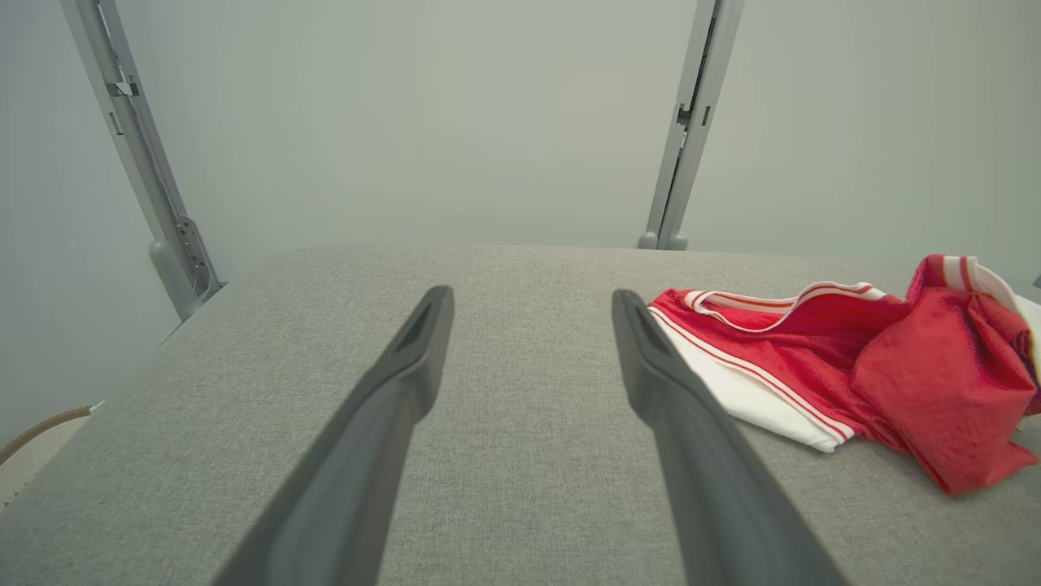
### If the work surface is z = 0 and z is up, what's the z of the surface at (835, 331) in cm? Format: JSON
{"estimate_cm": 3.0}

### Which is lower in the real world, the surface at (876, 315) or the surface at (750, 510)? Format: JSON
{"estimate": "surface at (876, 315)"}

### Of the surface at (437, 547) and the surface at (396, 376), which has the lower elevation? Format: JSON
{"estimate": "surface at (437, 547)"}

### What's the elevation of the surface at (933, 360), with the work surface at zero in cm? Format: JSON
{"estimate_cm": 5.5}

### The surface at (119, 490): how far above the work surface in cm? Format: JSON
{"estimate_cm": 0.0}

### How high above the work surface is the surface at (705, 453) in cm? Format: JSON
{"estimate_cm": 16.3}

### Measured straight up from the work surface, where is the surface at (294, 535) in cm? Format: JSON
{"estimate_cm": 16.6}

